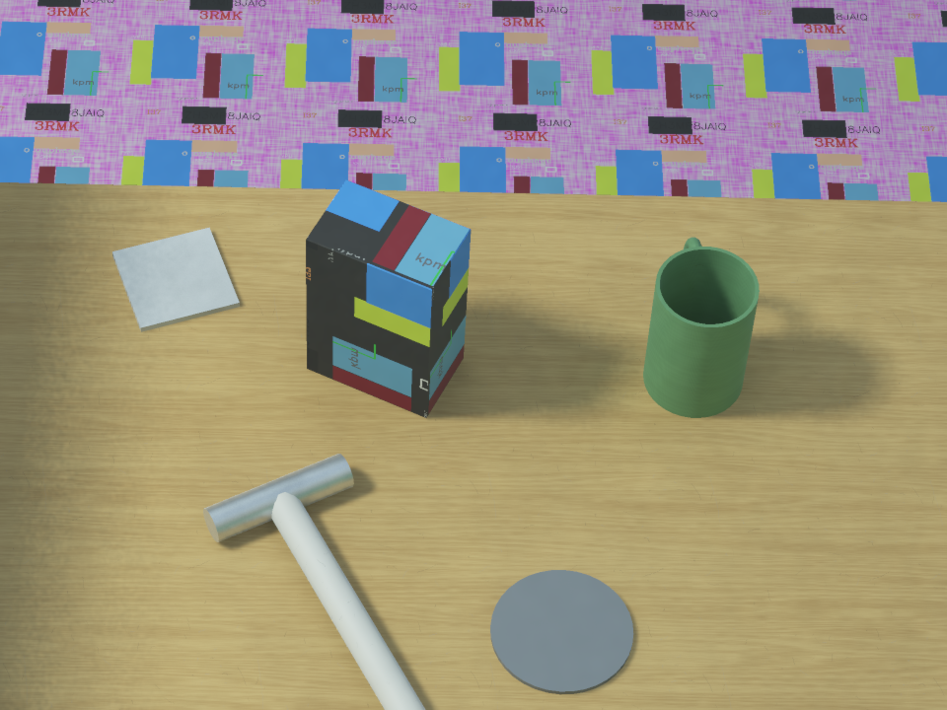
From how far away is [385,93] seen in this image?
3.553 metres

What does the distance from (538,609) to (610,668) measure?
7.0 centimetres

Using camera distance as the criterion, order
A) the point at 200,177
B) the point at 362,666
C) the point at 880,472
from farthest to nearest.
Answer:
the point at 200,177 → the point at 880,472 → the point at 362,666

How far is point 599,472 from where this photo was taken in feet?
7.563

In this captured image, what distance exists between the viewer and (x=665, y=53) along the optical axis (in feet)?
11.833

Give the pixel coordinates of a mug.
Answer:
(692, 351)

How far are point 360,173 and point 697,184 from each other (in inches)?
15.03

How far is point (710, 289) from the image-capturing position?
2331mm

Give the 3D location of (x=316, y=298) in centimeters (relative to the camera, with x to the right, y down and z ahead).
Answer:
(-11.6, -4.2, 227.7)

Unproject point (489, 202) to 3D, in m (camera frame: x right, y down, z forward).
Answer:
(0.013, -0.122, 2.461)

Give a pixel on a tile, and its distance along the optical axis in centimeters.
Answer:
(176, 279), 239.4 centimeters

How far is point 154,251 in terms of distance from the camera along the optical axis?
2.410 meters

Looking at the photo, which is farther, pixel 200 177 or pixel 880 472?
pixel 200 177

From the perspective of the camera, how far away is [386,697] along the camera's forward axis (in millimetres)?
2156

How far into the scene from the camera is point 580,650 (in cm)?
220.6

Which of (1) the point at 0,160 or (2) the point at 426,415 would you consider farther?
(1) the point at 0,160

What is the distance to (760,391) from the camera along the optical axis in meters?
2.357

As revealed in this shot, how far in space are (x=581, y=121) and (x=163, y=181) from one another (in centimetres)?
48.4

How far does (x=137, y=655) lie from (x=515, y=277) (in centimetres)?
44.5
